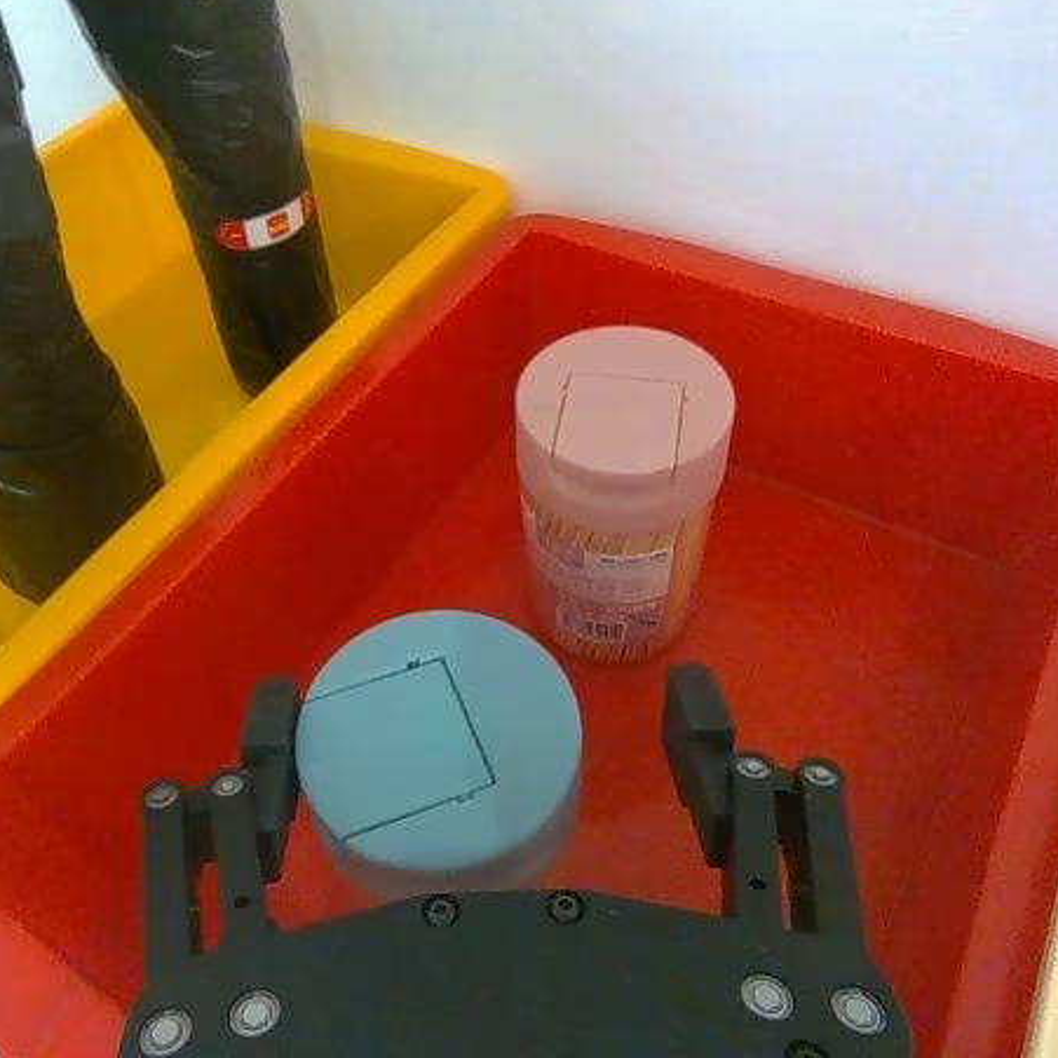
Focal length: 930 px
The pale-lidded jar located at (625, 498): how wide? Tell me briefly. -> I'd estimate 46 millimeters.
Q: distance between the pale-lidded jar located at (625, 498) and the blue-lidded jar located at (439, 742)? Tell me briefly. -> About 77 millimeters, straight-line.
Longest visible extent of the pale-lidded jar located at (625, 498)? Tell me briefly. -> Roughly 88 millimeters at its longest.
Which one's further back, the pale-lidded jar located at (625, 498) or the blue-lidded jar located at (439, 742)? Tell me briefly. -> Looks like the pale-lidded jar.
